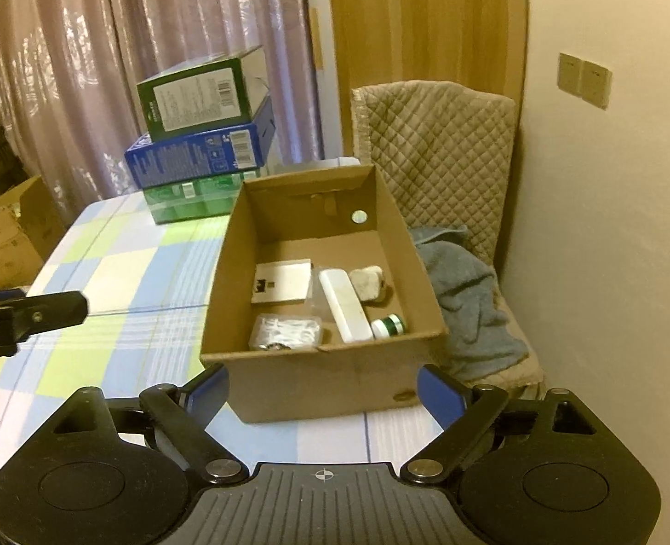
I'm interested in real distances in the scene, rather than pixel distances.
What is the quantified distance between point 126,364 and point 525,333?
1.033m

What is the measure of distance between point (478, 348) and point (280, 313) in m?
0.494

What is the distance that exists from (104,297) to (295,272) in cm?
36.4

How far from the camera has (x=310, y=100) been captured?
57.46 inches

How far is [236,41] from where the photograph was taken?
122.1cm

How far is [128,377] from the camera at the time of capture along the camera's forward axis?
40.4cm

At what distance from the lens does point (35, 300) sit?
0.122 metres

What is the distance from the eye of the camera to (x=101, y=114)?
1.311 meters

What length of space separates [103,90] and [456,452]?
6.195 ft

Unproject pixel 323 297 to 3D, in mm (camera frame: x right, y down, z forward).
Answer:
(-15, 33, 458)

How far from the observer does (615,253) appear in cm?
53.7

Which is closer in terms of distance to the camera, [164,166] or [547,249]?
[164,166]

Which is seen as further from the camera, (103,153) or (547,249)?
(103,153)

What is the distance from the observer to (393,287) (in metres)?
0.493

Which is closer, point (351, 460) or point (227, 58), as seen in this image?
point (351, 460)

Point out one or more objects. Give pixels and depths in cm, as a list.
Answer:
- quilted cover (440, 152): 77.8 cm
- open cardboard box (339, 382): 30.4 cm
- white card (283, 281): 51.5 cm
- grey towel (463, 286): 78.9 cm
- small green-and-white jar (389, 326): 41.1 cm
- long white case (346, 304): 43.0 cm

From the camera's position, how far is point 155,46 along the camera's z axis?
44.93 inches

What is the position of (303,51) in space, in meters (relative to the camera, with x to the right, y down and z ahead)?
(-0.129, -0.977, 1.295)
